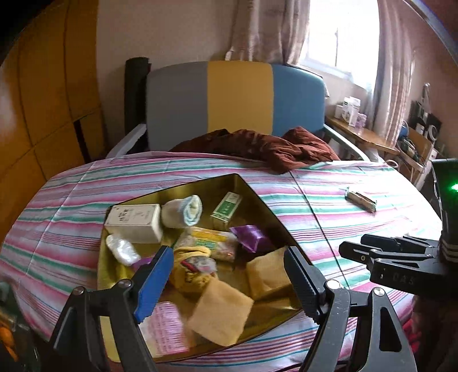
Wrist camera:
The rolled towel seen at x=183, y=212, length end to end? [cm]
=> 7.5 cm
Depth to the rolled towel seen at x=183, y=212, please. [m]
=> 0.266 m
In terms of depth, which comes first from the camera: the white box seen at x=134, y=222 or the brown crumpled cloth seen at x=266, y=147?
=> The white box
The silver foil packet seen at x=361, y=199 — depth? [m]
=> 0.377 m
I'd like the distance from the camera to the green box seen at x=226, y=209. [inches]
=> 12.1 in
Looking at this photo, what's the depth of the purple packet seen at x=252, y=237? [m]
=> 0.250 m
